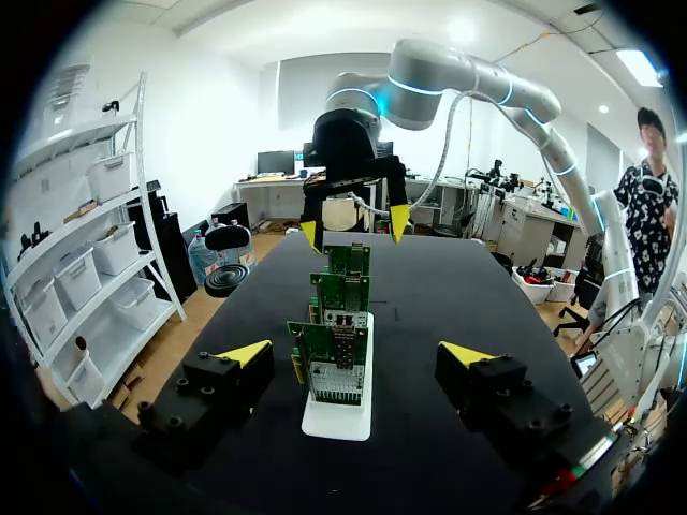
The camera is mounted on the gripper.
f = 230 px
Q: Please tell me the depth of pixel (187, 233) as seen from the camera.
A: ~5.9 feet
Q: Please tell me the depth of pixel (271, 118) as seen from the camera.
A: ~8.7 feet
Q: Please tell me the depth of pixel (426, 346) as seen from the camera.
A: ~1.1 feet
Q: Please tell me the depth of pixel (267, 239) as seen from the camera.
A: ~8.9 feet
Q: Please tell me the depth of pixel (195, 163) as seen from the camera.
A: ~5.8 feet
